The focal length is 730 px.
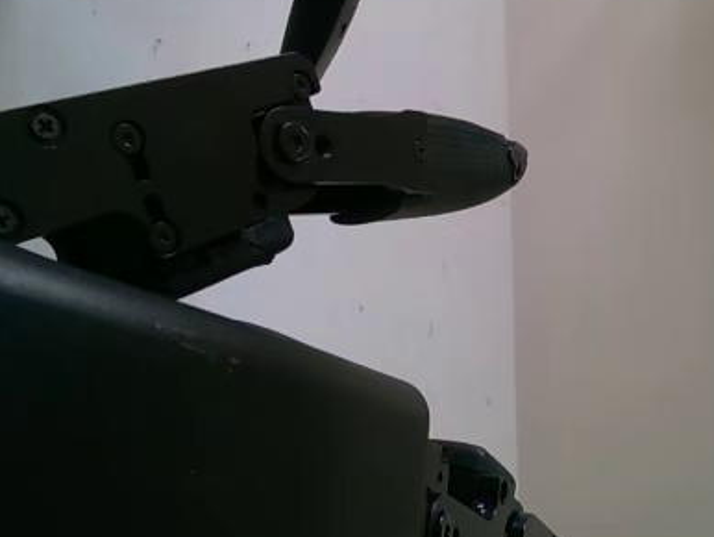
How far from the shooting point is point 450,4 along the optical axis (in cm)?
56.4

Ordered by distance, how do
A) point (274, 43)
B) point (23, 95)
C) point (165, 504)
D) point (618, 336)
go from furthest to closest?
point (618, 336)
point (274, 43)
point (23, 95)
point (165, 504)

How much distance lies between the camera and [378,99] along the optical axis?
1.450ft

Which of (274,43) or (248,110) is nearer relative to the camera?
(248,110)

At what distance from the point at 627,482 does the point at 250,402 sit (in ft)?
2.38

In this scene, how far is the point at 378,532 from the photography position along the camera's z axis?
0.09m

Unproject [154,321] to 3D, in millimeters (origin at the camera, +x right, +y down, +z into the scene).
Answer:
(-19, 5, 67)

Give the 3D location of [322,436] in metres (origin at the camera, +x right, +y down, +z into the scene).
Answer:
(-0.004, 0.018, 0.082)

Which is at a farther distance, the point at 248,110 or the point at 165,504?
the point at 248,110

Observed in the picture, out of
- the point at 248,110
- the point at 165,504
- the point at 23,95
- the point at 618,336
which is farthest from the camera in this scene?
the point at 618,336

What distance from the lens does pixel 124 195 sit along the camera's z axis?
7.9 cm

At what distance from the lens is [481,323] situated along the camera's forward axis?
60.8 centimetres

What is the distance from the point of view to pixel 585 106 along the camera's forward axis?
0.79 m

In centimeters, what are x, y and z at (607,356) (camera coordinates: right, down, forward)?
(25.4, 8.8, 74.1)

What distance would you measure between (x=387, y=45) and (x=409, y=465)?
0.40m

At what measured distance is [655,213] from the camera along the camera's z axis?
0.75 metres

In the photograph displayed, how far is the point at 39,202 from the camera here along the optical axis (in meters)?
0.07

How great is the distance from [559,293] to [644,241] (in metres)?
0.10

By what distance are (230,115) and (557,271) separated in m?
0.72

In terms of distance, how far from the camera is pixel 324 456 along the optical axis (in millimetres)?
82

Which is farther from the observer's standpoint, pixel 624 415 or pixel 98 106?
pixel 624 415

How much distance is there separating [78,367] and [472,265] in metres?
0.54

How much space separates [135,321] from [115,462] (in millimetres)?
12
